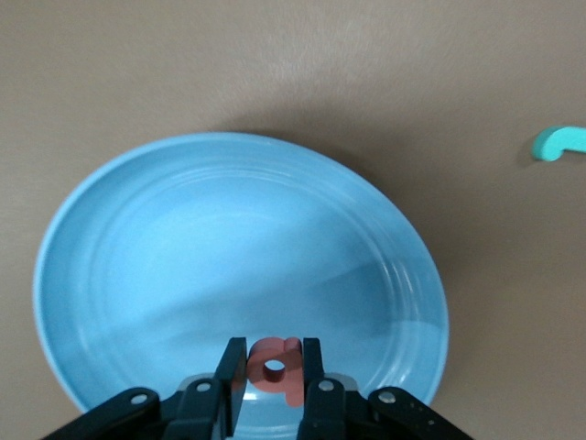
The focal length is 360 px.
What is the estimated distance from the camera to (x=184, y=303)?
18.6 centimetres

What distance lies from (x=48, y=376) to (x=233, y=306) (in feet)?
0.430

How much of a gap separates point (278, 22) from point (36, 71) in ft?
0.367

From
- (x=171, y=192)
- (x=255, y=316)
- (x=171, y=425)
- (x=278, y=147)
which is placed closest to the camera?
(x=171, y=425)

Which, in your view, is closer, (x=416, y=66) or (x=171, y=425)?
(x=171, y=425)

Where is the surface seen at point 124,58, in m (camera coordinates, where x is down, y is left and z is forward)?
(-0.073, 0.076, 0.155)

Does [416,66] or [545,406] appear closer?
[416,66]

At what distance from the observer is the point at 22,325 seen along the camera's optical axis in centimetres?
20.3

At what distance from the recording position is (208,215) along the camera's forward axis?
17.0 centimetres

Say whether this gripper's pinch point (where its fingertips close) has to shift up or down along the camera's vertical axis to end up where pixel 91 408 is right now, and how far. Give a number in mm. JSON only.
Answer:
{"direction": "down", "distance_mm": 36}

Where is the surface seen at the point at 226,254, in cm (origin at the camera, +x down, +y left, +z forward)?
(1.5, 3.4, 17.6)

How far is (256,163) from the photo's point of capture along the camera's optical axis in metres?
0.150

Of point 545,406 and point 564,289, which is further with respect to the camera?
point 545,406

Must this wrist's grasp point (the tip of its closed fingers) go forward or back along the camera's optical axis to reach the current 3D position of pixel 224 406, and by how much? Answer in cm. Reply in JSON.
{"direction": "back", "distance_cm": 4.4}

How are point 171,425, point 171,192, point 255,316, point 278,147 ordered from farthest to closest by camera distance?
point 255,316 → point 171,192 → point 278,147 → point 171,425

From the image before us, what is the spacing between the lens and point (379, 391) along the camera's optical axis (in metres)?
0.111

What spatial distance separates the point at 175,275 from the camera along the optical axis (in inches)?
7.13

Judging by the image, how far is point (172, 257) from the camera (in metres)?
0.178

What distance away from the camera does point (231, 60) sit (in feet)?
0.502

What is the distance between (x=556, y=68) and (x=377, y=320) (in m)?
0.136

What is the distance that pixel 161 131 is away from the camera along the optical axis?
0.539 feet

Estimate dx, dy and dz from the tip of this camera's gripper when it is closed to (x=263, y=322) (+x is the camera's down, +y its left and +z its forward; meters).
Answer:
(-0.011, 0.007, 0.022)

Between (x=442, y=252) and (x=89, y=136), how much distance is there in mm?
179

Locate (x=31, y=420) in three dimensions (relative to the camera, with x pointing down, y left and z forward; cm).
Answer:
(12.5, 16.9, 22.5)

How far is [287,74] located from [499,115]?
95 mm

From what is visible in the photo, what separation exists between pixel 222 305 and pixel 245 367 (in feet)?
0.134

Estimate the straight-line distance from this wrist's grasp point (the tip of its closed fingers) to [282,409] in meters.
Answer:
0.058
